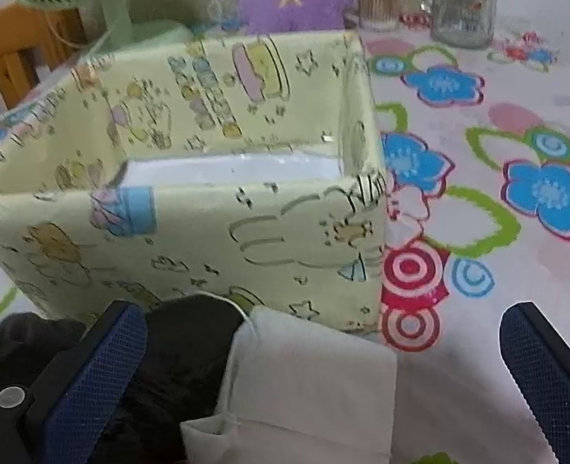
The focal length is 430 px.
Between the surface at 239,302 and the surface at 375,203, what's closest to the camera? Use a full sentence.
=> In the depth comparison of the surface at 239,302 and the surface at 375,203, the closer one is the surface at 375,203.
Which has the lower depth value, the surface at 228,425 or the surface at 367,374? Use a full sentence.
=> Of the surface at 228,425 and the surface at 367,374, the camera is closer to the surface at 228,425.
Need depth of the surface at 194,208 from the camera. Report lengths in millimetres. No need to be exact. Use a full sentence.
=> The z-distance from the camera to the surface at 194,208 is 147 mm.
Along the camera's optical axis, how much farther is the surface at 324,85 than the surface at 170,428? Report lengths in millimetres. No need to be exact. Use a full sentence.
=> The depth offset of the surface at 324,85 relative to the surface at 170,428 is 126 mm.
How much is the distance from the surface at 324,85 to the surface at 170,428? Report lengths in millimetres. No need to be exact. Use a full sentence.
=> Going straight from the surface at 324,85 to the surface at 170,428 covers 218 mm.
